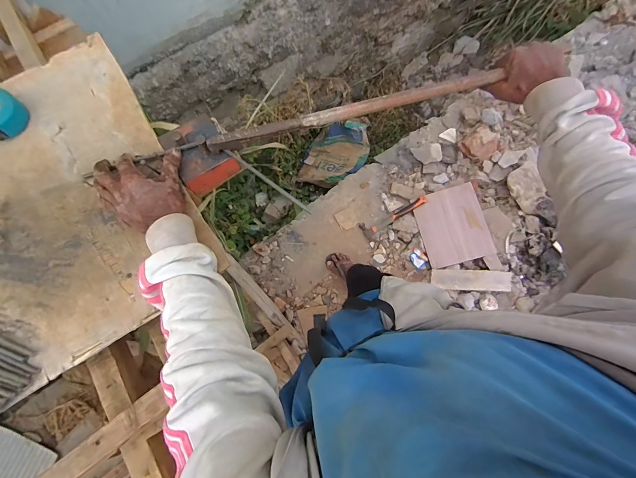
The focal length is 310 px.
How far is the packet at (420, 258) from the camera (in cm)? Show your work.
Opposite edges: (414, 249), (427, 268)
Real size parallel to the image plane ≈ 11.1 cm
Apparent size = sqrt((427 - 414)^2 + (268 - 249)^2) = 23 px
Depth = focal length * real size / apparent size = 310 * 11.1 / 23 = 149.6 cm
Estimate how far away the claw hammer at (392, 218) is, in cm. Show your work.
Opposite edges: (362, 232), (426, 201)
Real size parallel to the image plane ≈ 34.6 cm
Apparent size = sqrt((426 - 362)^2 + (232 - 201)^2) = 71 px
Depth = focal length * real size / apparent size = 310 * 34.6 / 71 = 151.1 cm
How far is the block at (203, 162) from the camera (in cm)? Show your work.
Opposite edges: (182, 124), (219, 186)
Real size parallel to the image plane ≈ 12.1 cm
Apparent size = sqrt((219 - 182)^2 + (186 - 124)^2) = 72 px
Depth = focal length * real size / apparent size = 310 * 12.1 / 72 = 52.1 cm
